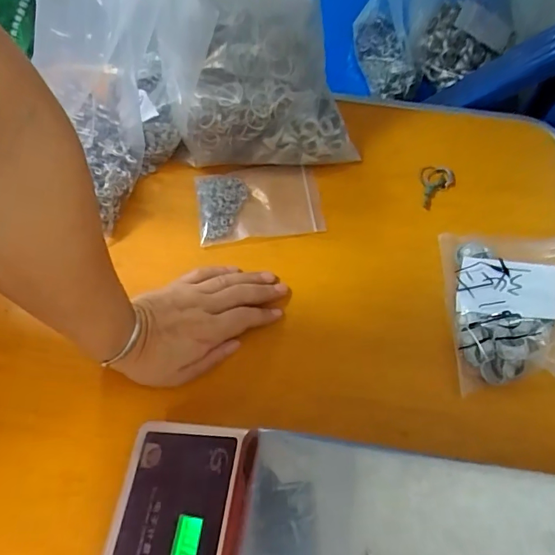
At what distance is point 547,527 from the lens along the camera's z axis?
8.91 inches

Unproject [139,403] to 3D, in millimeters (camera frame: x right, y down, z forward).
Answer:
(-115, 105, 369)

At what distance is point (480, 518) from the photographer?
0.746 ft

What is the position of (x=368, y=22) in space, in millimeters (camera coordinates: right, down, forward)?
(131, -369, 641)

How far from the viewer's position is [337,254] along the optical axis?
416 mm

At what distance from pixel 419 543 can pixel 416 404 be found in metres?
0.143

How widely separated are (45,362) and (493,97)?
50.5 centimetres

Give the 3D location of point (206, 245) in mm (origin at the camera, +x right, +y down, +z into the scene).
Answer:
(-68, -31, 423)

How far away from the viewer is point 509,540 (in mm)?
223

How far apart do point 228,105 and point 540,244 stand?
291 millimetres

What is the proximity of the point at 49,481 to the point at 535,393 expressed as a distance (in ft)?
1.271

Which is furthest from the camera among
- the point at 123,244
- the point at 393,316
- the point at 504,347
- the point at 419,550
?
the point at 123,244

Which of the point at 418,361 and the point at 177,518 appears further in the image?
the point at 418,361

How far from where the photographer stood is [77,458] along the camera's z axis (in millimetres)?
350

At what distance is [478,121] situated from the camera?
44.8 cm

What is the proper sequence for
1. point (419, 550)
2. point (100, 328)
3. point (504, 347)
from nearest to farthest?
point (419, 550)
point (100, 328)
point (504, 347)

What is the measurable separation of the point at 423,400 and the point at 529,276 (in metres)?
0.131

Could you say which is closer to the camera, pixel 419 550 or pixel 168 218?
pixel 419 550

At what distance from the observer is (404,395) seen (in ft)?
1.183

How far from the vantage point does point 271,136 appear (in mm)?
410

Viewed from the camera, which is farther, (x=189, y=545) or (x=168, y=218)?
(x=168, y=218)

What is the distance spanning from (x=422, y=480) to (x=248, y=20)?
1.165 feet

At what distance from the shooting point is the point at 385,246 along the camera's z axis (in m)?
0.416
